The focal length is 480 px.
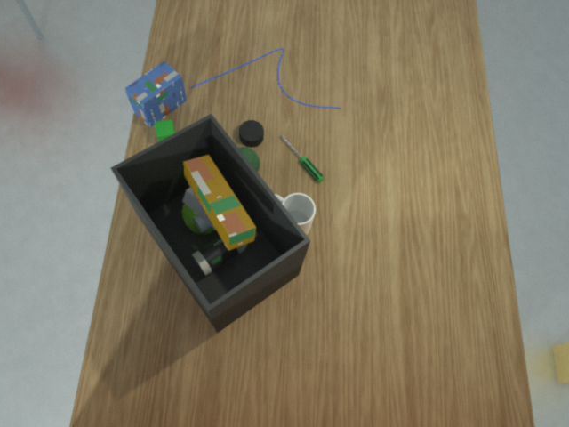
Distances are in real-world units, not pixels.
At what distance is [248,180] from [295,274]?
0.22 metres

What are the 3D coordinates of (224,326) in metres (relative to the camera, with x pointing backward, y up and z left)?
(-0.937, -0.217, 0.116)

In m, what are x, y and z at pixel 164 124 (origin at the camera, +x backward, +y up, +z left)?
(-1.080, 0.195, 0.264)

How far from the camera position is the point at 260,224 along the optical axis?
1.01 metres

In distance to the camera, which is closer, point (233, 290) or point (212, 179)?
point (233, 290)

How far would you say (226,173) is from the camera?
1016mm

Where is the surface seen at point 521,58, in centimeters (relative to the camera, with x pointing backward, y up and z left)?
(-234.4, 77.6, -118.4)

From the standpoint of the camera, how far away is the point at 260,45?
48.49 inches

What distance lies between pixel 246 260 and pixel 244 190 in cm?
14.8

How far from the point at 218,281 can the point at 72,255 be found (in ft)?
3.46

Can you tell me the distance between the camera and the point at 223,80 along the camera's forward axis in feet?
3.88

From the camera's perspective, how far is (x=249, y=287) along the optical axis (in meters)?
0.80

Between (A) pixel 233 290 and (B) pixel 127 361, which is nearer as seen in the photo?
(A) pixel 233 290

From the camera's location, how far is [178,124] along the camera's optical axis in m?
1.13

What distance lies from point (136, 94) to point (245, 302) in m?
0.51

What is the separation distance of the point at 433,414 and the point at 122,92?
179.1cm

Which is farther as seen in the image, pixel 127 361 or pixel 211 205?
pixel 127 361

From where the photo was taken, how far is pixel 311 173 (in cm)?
108.5

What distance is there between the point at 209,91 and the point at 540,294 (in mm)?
1529

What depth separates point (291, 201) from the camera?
100.6 cm

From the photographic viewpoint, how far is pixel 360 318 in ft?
3.22

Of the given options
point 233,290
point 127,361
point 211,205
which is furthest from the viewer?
point 127,361

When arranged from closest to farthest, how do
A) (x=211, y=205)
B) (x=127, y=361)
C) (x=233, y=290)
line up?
(x=233, y=290) → (x=211, y=205) → (x=127, y=361)
